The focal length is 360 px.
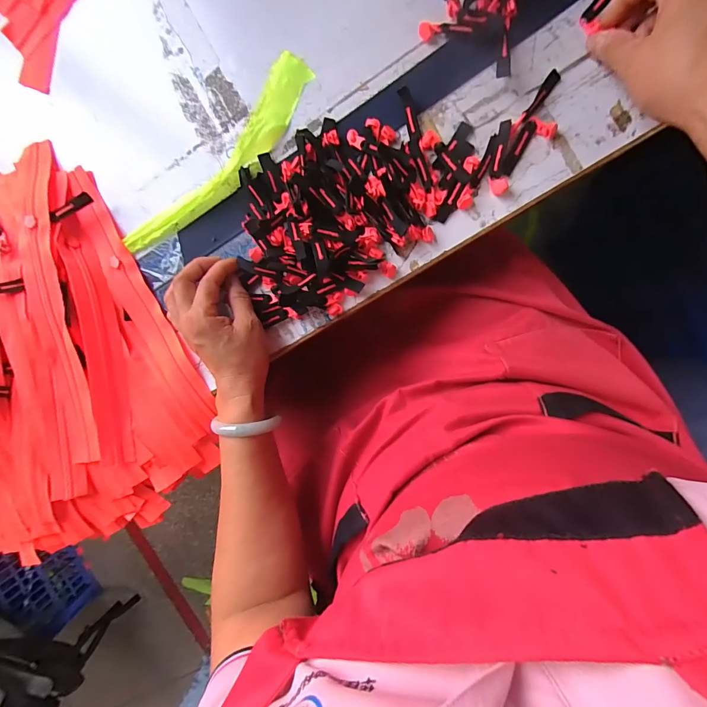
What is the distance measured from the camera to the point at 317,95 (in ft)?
1.133

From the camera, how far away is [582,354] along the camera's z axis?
0.353 meters

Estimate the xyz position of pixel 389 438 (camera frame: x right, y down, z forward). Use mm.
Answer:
(36, 86, 361)

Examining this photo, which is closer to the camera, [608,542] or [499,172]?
[608,542]

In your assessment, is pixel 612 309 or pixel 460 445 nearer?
pixel 460 445

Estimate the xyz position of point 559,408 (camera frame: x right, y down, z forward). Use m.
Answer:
(0.180, 0.048, 0.312)

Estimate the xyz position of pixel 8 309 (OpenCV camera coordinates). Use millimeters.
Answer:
(-345, -44, 356)

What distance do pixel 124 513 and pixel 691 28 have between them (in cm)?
67.1

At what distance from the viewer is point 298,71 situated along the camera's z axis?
342mm

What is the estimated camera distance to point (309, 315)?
371 mm

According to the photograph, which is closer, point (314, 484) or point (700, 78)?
point (700, 78)

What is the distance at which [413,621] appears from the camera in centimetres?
18.4

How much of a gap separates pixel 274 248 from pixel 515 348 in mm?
263

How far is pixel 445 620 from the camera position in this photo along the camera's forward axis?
17.4 cm

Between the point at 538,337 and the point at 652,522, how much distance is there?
0.225 meters

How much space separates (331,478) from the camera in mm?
392

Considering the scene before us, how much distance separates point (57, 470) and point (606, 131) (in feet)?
2.115

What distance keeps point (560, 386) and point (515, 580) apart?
0.224 meters

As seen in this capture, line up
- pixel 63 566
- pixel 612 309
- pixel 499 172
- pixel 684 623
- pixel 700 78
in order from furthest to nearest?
pixel 63 566, pixel 612 309, pixel 499 172, pixel 700 78, pixel 684 623

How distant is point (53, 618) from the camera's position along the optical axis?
3.790 ft

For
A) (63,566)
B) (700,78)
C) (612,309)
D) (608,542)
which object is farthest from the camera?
(63,566)

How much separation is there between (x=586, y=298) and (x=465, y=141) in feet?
1.742

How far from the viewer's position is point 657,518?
16.7 centimetres
